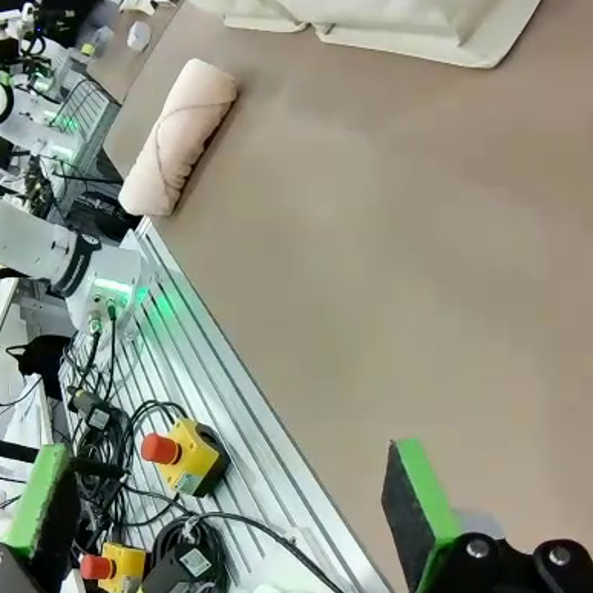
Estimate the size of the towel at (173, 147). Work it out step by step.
True span: about 21.5 cm
Edges: (136, 214), (217, 69)
Span in pixels = sqrt((217 - 136)^2 + (214 - 69)^2) = 166 px
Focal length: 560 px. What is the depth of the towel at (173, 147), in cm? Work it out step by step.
Distance from the camera = focal length * true span / span in pixels = 560 * 21.5 / 166 = 72.5 cm
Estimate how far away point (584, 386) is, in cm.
26.2
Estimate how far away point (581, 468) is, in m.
0.249
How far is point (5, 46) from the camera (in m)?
0.996
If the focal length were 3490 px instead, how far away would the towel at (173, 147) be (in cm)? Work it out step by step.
Distance from the camera = focal length * true span / span in pixels = 3490 * 21.5 / 166 = 452.0 cm
